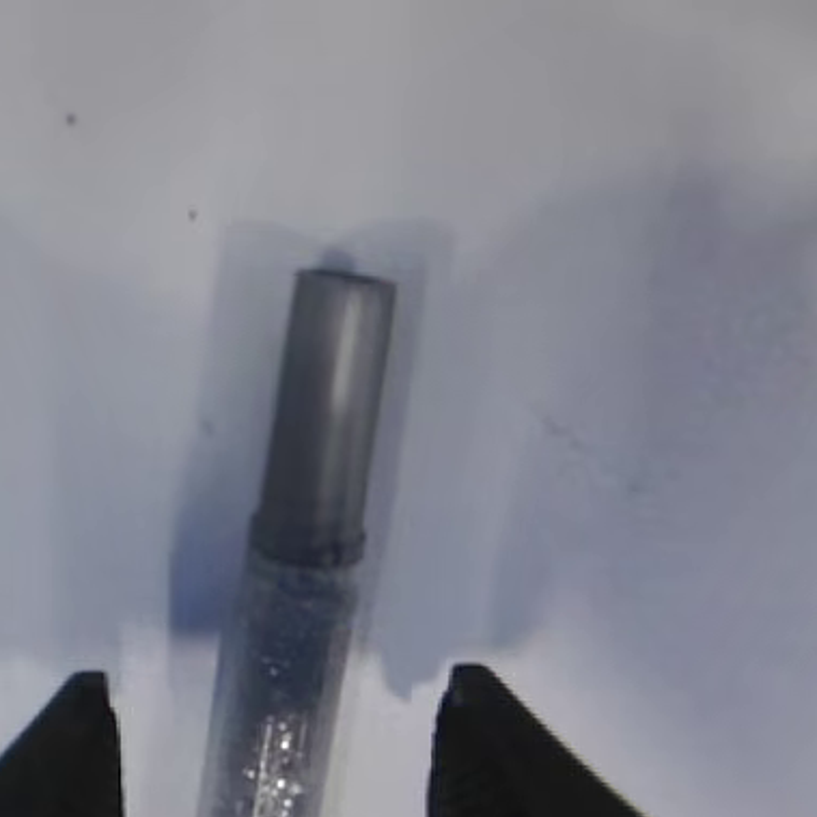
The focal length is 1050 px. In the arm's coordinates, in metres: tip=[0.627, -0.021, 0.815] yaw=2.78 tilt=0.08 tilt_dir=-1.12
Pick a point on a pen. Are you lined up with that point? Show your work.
Pen: at (287, 714)
Spot straight below the gripper: (270, 666)
Offset right in the image ≈ 0.002 m
Offset up in the image ≈ -0.007 m
Image right, in the arm's axes = (cos(yaw), sin(yaw)) = (cos(2.78), sin(2.78)) = (-0.935, 0.354)
Image up, in the arm's axes = (-sin(yaw), cos(yaw)) = (-0.354, -0.935)
Move = offset right · image right + offset up · image up = 0.002 · (-0.935, 0.354) + (-0.007) · (-0.354, -0.935) = (0.001, 0.007) m
Goal = tip + move = (0.627, -0.021) + (0.001, 0.007) = (0.628, -0.014) m
Distance to move = √(0.001² + 0.007²) = 0.007 m
Lined up (within 0.02 m)? 0.007 < 0.02, so yes
